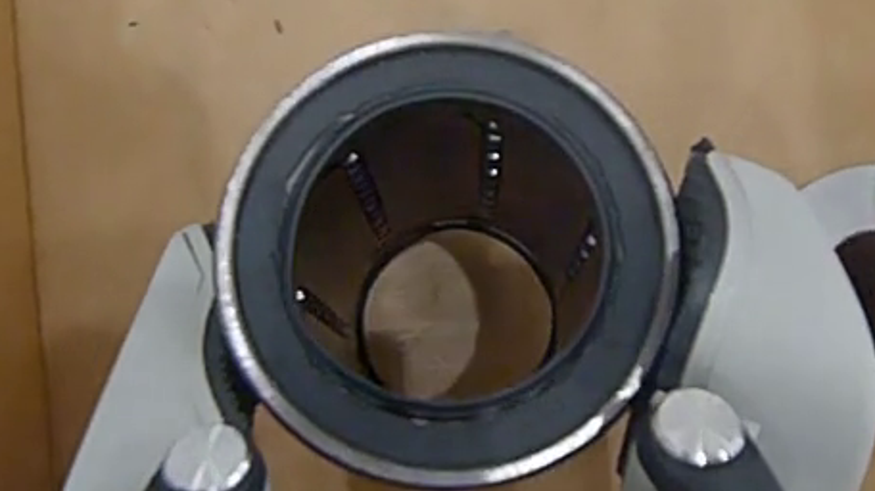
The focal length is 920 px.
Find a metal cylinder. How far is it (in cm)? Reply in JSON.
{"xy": [478, 261], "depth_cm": 17.8}
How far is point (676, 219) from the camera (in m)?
0.108
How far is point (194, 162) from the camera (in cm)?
17.5
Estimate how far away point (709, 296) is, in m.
0.101
